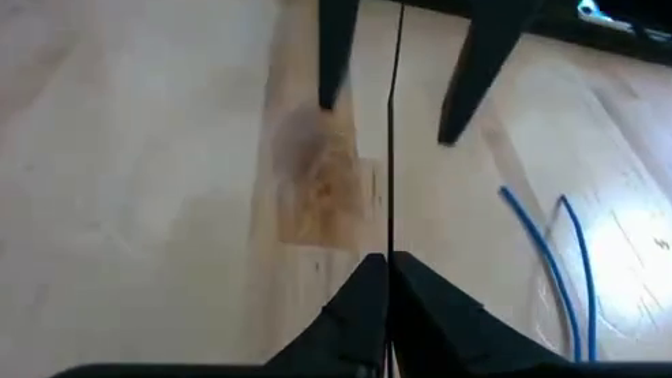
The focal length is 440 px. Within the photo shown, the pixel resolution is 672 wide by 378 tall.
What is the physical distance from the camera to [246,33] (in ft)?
0.837

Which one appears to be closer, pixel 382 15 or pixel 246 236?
pixel 246 236

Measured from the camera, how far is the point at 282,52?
25.1 cm

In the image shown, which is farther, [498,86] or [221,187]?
[498,86]

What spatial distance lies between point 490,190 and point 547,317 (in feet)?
0.215

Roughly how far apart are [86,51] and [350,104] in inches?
5.03

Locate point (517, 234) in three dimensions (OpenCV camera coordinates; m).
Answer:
(0.081, 0.020, 0.193)

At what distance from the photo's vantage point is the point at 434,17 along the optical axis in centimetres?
32.6

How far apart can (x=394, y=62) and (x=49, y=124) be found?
183 mm

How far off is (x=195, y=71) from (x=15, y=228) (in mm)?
109

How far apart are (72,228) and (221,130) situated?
0.071 meters

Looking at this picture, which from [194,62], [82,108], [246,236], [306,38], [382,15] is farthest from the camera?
[382,15]

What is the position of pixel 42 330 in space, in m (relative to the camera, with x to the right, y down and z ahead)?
(-0.083, 0.040, 0.128)

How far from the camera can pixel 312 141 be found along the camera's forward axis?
0.675ft

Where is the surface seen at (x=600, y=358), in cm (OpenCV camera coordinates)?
(9.9, 6.3, 15.8)

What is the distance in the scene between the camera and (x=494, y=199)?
204 mm

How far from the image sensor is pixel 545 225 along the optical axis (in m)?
0.200

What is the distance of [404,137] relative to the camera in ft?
0.730

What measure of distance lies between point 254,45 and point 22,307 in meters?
0.169

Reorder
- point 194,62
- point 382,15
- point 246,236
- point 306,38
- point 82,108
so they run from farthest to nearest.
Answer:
point 382,15
point 306,38
point 194,62
point 82,108
point 246,236

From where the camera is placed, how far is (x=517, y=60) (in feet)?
1.011

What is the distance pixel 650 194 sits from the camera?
0.236m
